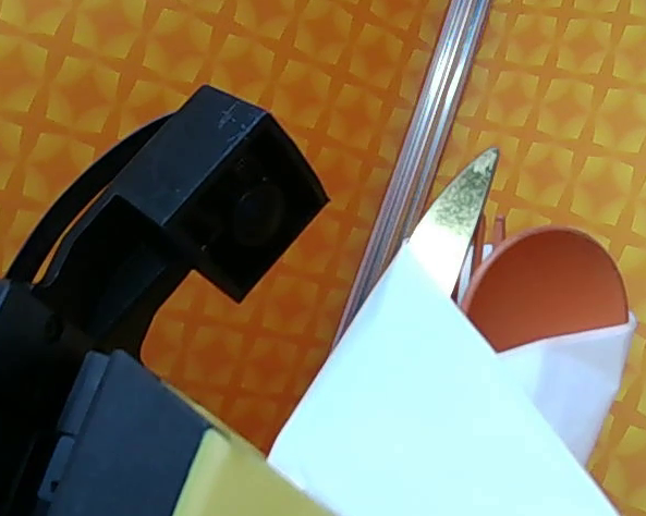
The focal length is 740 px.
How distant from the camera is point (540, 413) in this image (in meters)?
0.144

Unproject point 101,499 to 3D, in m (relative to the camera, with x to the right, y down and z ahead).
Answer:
(-0.042, 0.047, 0.132)

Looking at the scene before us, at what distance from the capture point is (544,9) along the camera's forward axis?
2.599 ft

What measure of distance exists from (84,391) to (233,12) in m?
0.631

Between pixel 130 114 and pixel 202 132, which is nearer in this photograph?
pixel 202 132

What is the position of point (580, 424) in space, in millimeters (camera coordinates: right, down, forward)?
(55, 35, 147)

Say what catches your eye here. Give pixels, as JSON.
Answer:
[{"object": "knife blade", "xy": [460, 207]}]

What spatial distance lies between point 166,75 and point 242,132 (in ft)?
1.797

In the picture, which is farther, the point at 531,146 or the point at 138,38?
the point at 531,146

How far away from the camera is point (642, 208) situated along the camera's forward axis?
25.73 inches

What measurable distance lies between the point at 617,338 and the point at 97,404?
0.371 feet

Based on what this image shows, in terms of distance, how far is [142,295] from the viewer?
0.198m

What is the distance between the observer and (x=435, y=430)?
0.453ft

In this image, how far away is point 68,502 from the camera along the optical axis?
0.136m

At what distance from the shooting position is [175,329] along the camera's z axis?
0.774 metres

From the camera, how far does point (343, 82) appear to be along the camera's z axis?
2.657 ft

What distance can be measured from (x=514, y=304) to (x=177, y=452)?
0.076m

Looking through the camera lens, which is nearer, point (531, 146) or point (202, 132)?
point (202, 132)
